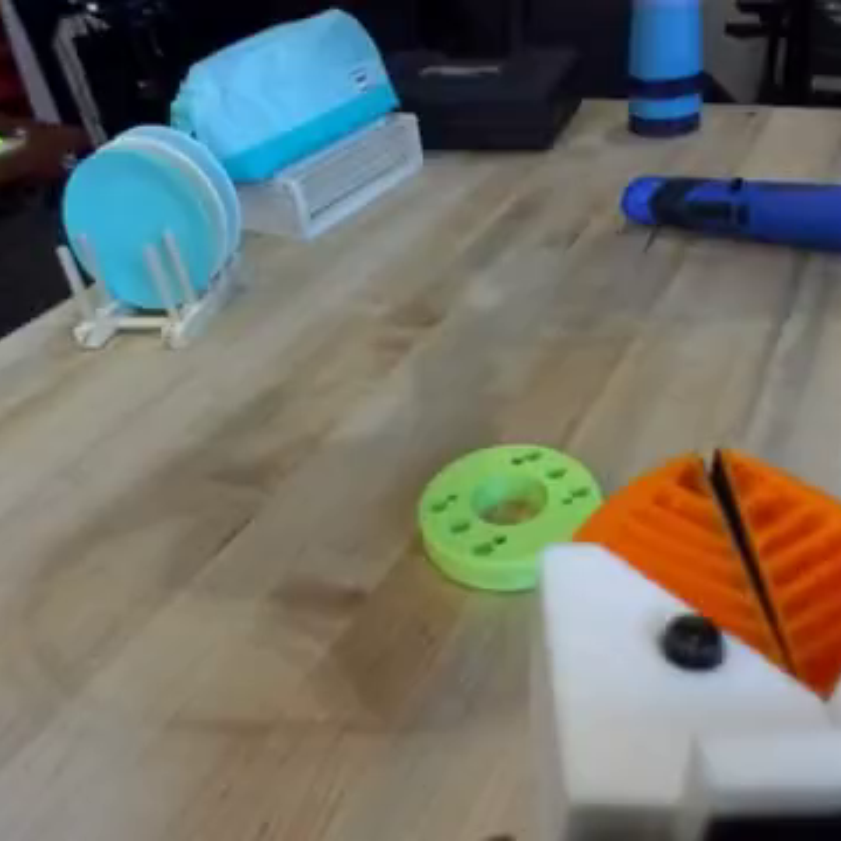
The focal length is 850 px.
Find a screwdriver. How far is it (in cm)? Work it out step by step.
Location: (765, 211)
Edges: (766, 243), (770, 180)
Span in pixels = sqrt((770 - 766)^2 + (243 - 180)^2) = 63 px
True span ≈ 4.6 cm
Depth = focal length * true span / span in pixels = 850 * 4.6 / 63 = 62.1 cm
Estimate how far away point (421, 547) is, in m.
0.418
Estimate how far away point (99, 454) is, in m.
0.508
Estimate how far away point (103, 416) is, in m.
0.541
